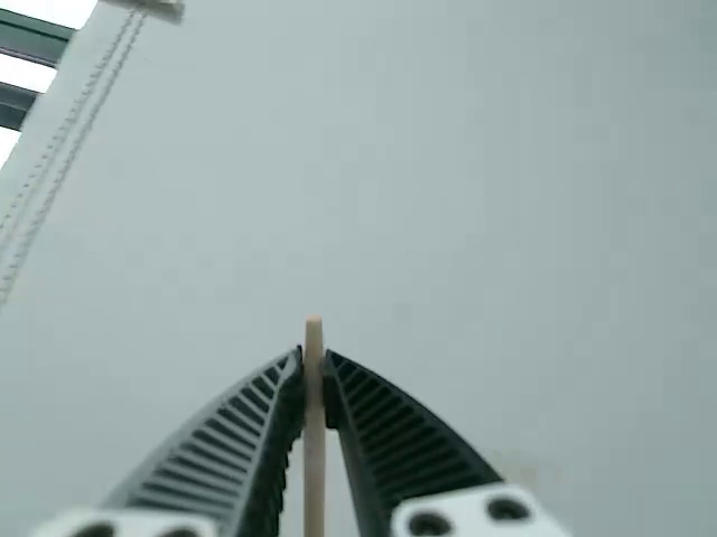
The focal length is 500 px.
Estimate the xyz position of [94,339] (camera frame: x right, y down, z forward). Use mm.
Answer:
(-240, 64, 464)

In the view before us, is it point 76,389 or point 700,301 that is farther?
point 700,301

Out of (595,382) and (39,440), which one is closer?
(39,440)

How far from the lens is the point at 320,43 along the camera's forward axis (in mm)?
605

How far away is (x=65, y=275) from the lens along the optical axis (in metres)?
0.48

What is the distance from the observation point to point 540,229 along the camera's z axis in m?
0.57

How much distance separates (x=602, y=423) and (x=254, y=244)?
0.40 meters

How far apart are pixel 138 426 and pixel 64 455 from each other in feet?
0.20

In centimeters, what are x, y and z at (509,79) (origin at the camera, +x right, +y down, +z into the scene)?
(18.7, -23.5, 62.9)

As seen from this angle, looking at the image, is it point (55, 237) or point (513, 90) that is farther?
point (513, 90)

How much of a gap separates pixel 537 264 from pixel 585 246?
6.5 cm

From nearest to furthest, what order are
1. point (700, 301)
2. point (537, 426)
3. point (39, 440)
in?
1. point (39, 440)
2. point (537, 426)
3. point (700, 301)

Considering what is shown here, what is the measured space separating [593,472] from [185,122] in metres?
0.55

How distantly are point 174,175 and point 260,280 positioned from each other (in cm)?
14.4

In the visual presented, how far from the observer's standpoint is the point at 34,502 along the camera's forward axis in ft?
1.38

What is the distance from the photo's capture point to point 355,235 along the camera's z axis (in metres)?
0.54

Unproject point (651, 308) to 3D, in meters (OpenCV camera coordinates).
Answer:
(0.324, 0.043, 0.561)

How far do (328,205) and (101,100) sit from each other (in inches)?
10.26

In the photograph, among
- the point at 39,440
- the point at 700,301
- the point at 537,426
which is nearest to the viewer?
the point at 39,440

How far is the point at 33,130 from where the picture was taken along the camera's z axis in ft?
1.69

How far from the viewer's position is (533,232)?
1.872ft

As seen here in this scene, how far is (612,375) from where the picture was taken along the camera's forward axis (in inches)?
20.95

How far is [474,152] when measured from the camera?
0.59 m
